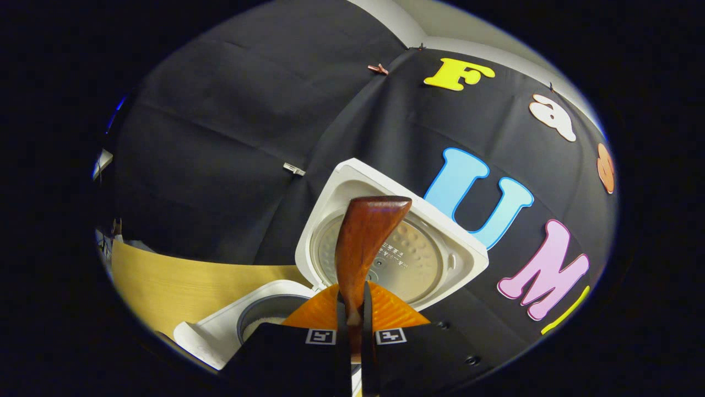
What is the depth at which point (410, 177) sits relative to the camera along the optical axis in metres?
0.53

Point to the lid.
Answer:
[411,258]

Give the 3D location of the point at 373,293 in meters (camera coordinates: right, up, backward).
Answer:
(0.015, -0.073, -0.110)

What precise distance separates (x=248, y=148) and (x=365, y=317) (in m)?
0.94

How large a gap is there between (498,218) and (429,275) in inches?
15.31

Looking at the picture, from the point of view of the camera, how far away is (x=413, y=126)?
52.6 cm

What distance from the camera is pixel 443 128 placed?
0.48m

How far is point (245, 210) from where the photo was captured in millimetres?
768

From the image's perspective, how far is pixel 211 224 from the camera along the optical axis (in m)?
0.75

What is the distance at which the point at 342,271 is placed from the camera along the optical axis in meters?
0.09

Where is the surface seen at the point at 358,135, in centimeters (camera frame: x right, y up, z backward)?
(2.5, 28.3, -62.0)

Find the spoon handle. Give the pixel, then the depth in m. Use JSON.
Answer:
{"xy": [364, 242], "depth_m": 0.086}

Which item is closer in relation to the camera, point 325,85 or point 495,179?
point 495,179

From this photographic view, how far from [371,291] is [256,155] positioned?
0.85 meters

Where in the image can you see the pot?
(273,306)

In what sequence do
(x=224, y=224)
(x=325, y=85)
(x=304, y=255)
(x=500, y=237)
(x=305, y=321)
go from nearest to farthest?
1. (x=305, y=321)
2. (x=304, y=255)
3. (x=500, y=237)
4. (x=325, y=85)
5. (x=224, y=224)

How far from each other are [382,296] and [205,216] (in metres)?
1.01

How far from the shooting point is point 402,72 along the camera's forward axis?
1.817 ft

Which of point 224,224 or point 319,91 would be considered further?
point 224,224

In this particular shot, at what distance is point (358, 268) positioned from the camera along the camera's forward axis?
9.3 centimetres
